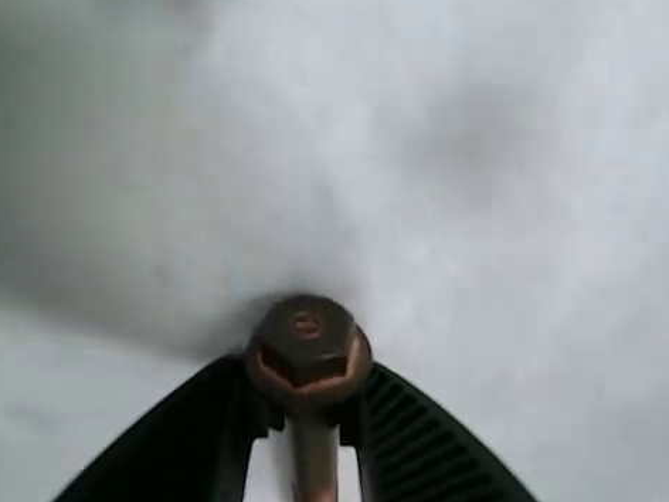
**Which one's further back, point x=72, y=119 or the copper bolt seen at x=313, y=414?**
the copper bolt seen at x=313, y=414

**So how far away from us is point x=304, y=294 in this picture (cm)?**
10 cm

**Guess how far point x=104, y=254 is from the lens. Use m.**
0.10 m

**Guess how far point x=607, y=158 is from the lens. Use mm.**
87 mm

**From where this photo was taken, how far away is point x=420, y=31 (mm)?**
78 mm

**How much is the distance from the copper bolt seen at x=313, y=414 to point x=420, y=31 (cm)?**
7 cm

